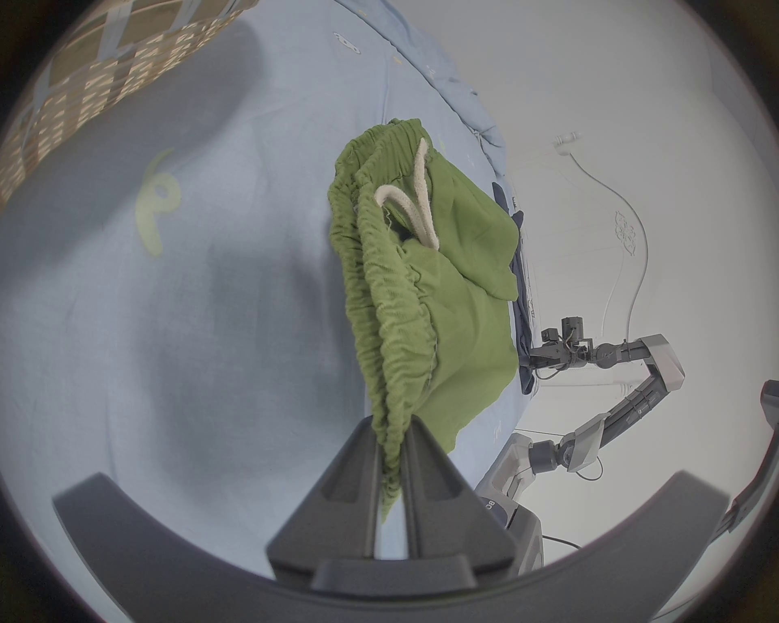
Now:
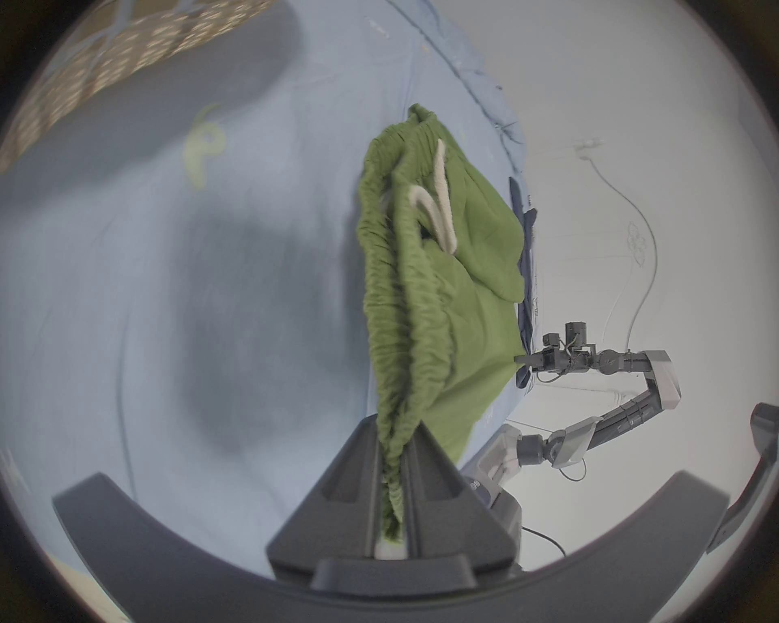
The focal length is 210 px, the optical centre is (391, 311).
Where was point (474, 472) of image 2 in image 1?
[487, 490]
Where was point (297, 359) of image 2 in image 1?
[287, 421]
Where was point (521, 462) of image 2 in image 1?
[535, 471]
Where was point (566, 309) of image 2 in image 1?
[562, 307]
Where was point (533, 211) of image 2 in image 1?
[520, 213]
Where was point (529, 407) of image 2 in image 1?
[537, 414]
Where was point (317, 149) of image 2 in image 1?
[286, 184]
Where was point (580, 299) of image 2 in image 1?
[576, 296]
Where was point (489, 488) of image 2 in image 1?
[505, 507]
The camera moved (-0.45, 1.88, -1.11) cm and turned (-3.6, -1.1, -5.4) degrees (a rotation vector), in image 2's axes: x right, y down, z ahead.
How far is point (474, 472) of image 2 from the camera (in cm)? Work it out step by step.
Match in image 1: (487, 490)
Lens distortion: too large to triangulate
Depth: about 29.3 cm
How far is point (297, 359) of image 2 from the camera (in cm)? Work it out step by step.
Match in image 1: (287, 421)
Lens distortion: too large to triangulate
Depth: about 10.9 cm
